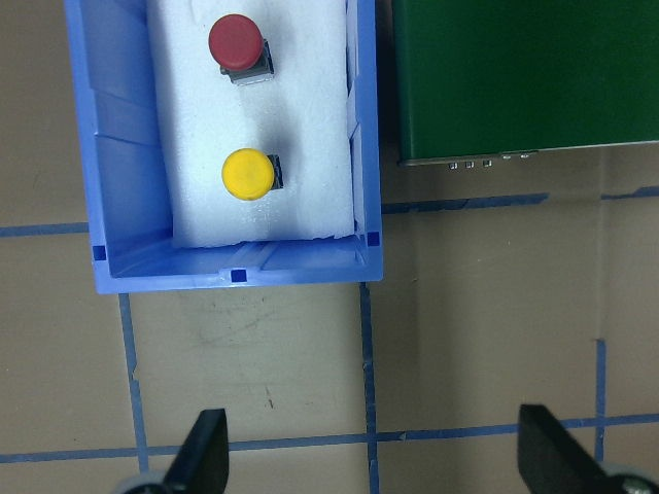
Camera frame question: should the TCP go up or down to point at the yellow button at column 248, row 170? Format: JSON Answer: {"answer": "up"}
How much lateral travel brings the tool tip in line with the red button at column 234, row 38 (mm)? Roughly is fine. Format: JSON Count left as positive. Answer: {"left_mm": 84}
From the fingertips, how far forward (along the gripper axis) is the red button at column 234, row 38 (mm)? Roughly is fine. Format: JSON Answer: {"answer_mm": 209}
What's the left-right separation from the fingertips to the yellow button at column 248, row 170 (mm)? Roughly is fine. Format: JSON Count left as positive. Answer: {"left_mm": 75}
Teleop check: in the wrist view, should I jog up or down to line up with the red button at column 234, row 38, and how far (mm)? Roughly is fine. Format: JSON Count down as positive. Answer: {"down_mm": -191}
